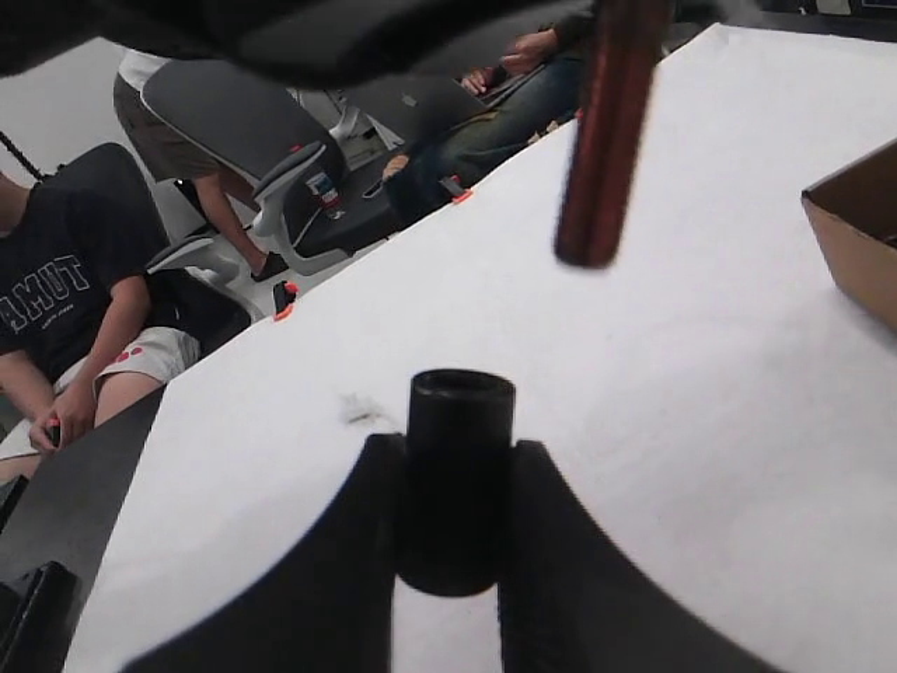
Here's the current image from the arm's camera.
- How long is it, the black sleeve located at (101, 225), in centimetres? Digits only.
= 21
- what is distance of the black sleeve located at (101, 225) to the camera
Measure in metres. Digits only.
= 1.57
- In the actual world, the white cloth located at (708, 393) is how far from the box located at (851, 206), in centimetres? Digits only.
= 9
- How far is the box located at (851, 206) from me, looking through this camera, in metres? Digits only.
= 0.28
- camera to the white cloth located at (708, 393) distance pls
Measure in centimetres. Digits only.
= 28
